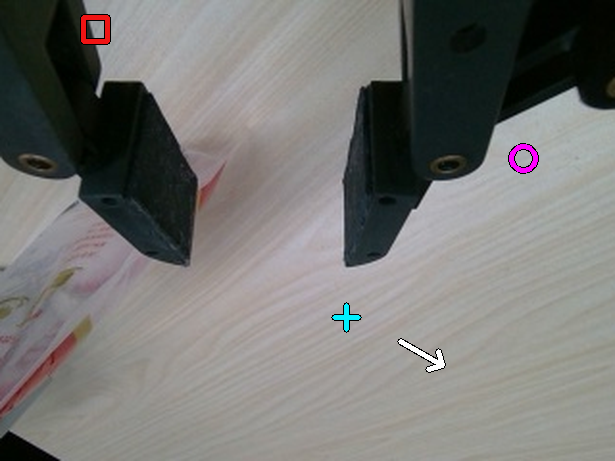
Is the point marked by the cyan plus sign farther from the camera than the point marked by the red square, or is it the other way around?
The point marked by the cyan plus sign, it's more distant.
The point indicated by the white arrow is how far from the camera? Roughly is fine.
The camera is 29 cm from the point indicated by the white arrow.
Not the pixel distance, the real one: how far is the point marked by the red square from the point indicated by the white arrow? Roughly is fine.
Around 29 cm.
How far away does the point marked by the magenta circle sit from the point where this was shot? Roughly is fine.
About 20 cm from the camera.
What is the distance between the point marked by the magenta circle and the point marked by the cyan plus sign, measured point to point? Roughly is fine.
Looks like 15 cm.
